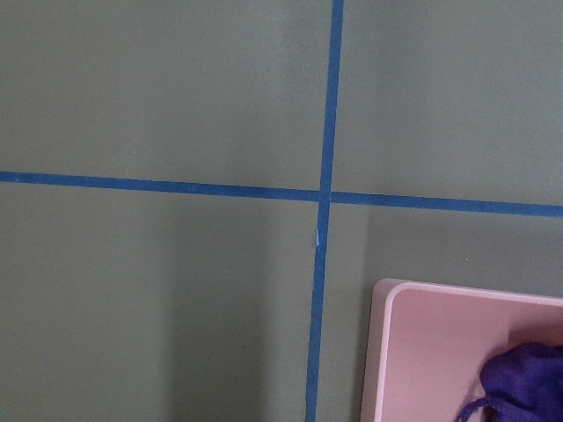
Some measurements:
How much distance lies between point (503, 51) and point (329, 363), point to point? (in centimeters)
31.7 cm or so.
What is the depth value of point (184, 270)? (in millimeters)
Maybe 371 mm.
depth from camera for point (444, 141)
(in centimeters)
That's 36.0 cm.
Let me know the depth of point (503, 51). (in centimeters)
I'd estimate 35.9 cm.
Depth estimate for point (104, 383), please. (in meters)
About 0.371 m from the camera.
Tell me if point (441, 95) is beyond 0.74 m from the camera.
No
